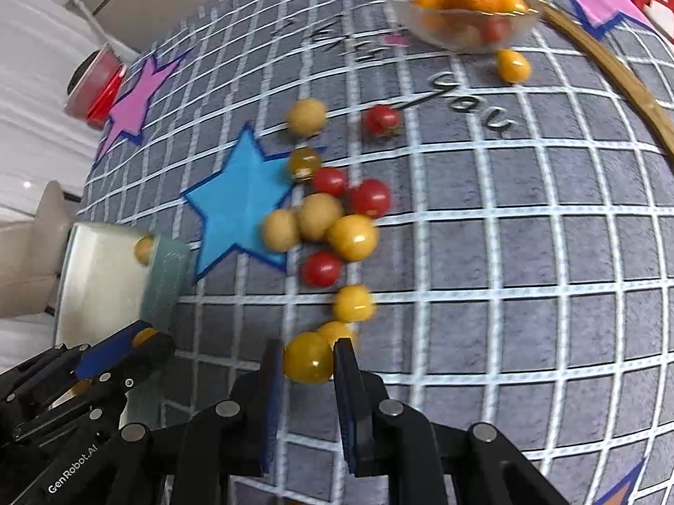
Sliding the blue star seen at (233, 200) straight sideways out of the frame, which way is the shorter trip, right or left?
Left
Where would the cloth seen at (541, 276) land, bottom or top, once the image is given a quarter-turn counterclockwise?
Top
